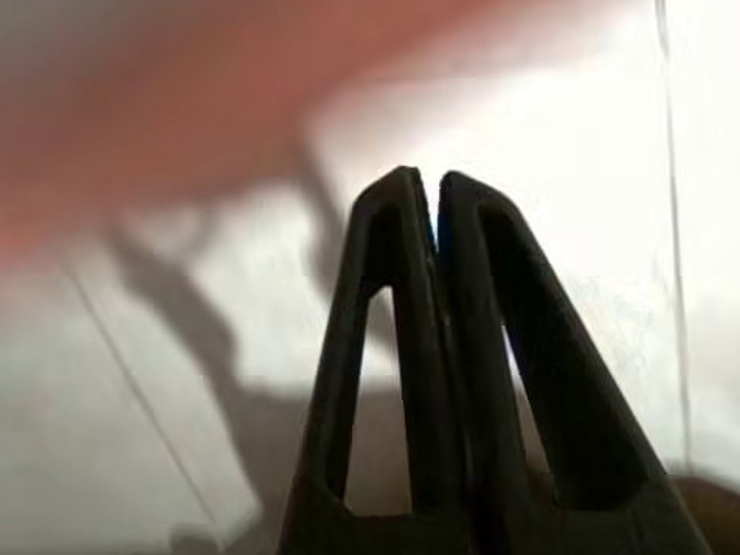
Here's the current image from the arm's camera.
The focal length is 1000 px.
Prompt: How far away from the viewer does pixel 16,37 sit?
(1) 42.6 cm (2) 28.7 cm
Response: 1

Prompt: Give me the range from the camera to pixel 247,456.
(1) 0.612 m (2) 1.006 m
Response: 1

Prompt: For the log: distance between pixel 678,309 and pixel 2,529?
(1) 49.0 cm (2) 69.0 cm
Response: 1

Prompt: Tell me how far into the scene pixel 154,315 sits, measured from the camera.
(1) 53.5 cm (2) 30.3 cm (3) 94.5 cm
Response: 1

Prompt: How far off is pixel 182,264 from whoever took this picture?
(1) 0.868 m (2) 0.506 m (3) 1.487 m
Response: 2

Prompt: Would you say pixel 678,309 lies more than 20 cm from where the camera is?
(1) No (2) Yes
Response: 2

